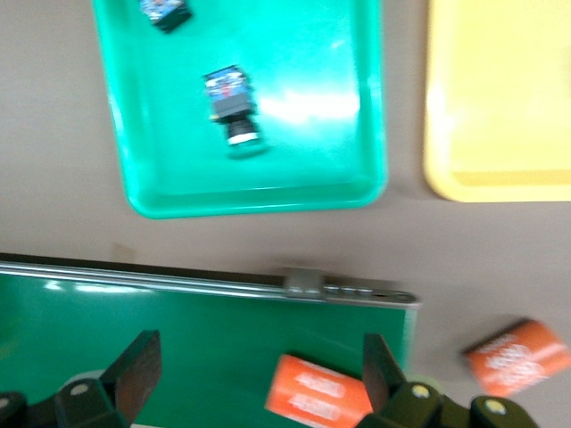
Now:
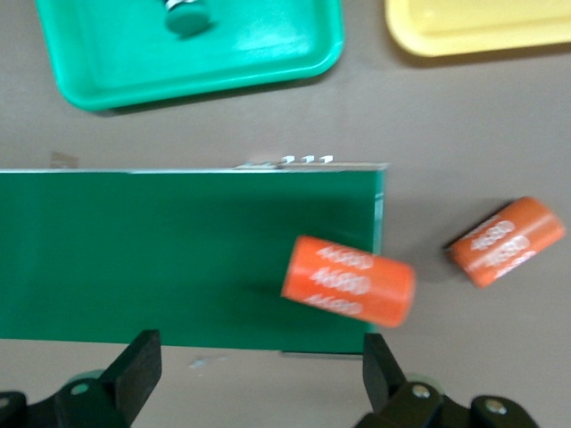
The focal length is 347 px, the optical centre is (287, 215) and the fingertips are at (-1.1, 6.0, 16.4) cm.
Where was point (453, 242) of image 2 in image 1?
[470, 351]
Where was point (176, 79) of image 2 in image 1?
[231, 197]
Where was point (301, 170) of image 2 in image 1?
[341, 304]
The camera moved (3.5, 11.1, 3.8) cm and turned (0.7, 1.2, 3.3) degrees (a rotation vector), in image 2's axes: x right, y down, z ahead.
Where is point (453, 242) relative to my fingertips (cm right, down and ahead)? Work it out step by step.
Match in image 1: (470, 351)
Lens distortion: small
With the camera's turn undone = (470, 351) rotated by (-0.7, -1.2, -3.3) degrees = (469, 344)
Parallax in y = 344 - 242 = 102 px
Pixels from centre = 344 - 215 = 129 px
Depth = (focal length * move down - pixels from centre * move ahead) / parallax = (347 * 11.1 - 129 * 3.8) / 102 = (3851.7 - 490.2) / 102 = 3361.5 / 102 = 33.0 cm
Right of the camera ~ 15.9 cm
Down from the camera ~ 2.6 cm
Offset = (right, down, depth) - fingertips = (15.9, 2.6, 33.0) - (-1.1, 6.0, 16.4) = (17.0, -3.4, 16.6) cm
Between the fingers? no
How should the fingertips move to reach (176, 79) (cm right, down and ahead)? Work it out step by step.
Match in image 1: (231, 197)
Lens distortion: small
With the camera's turn undone = (231, 197) rotated by (-0.7, -1.2, -3.3) degrees = (223, 205)
Parallax in y = 205 - 79 = 126 px
Pixels from centre = 205 - 215 = -10 px
Depth = (focal length * move down - pixels from centre * move ahead) / parallax = (347 * 11.1 - (-10) * 3.8) / 126 = (3851.7 - (-38)) / 126 = 3889.7 / 126 = 30.9 cm
Right of the camera = (x - centre x) * depth / focal length = (176 - 287) * 30.9 / 347 = -9.9 cm
Down from the camera = (y - centre y) * depth / focal length = (79 - 215) * 30.9 / 347 = -12.1 cm
Offset = (right, down, depth) - fingertips = (-9.9, -12.1, 30.9) - (-1.1, 6.0, 16.4) = (-8.8, -18.1, 14.5) cm
Between the fingers? no
